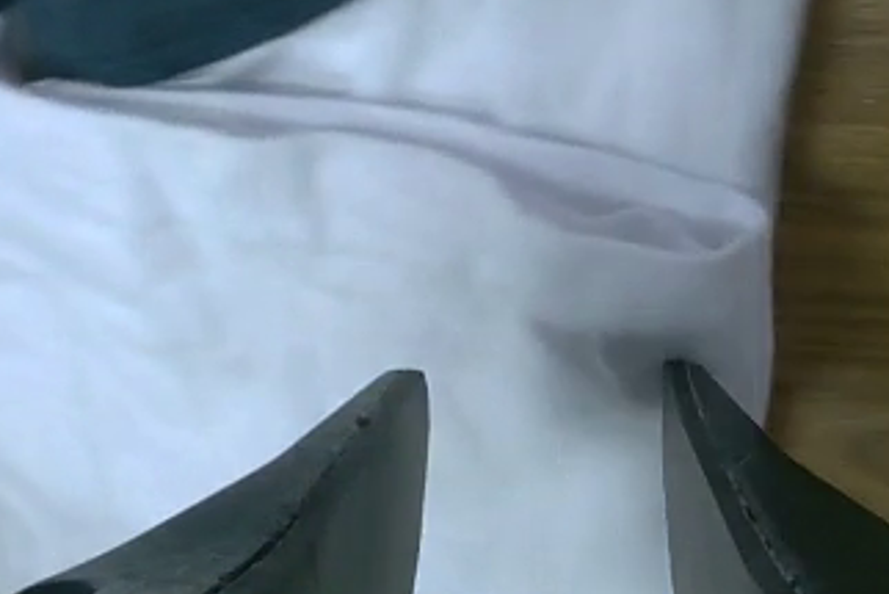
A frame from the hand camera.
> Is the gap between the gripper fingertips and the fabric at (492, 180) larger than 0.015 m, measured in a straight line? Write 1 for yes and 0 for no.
1
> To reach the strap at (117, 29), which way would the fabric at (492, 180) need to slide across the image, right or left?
left
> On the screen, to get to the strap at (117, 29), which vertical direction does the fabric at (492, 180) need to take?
up
